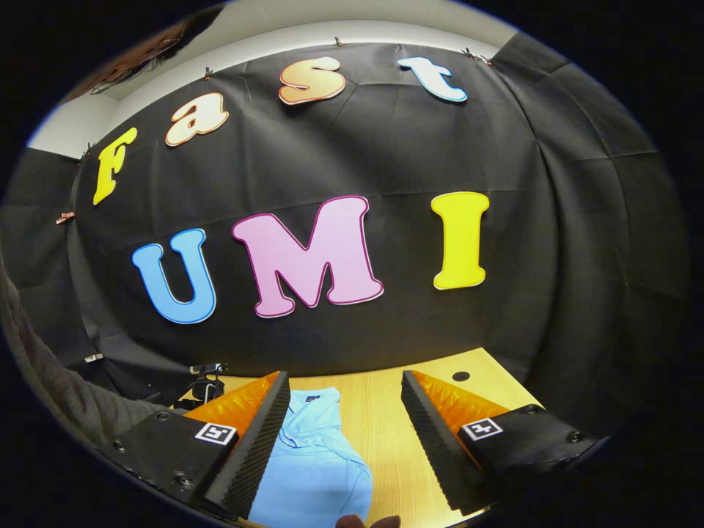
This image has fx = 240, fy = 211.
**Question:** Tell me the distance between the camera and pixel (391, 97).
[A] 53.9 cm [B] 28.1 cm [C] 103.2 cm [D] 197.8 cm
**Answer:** A

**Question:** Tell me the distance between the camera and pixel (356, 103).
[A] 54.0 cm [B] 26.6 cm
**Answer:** A

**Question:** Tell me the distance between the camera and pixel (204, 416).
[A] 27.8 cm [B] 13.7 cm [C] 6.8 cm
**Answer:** C

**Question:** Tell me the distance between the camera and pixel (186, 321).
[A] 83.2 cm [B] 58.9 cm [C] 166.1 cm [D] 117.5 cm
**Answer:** B

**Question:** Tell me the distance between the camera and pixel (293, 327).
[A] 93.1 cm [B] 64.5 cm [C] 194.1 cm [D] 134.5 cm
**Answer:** B

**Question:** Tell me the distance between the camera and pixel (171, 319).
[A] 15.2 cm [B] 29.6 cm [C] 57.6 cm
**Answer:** C

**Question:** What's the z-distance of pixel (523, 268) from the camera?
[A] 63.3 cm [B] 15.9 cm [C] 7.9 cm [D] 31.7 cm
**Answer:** A

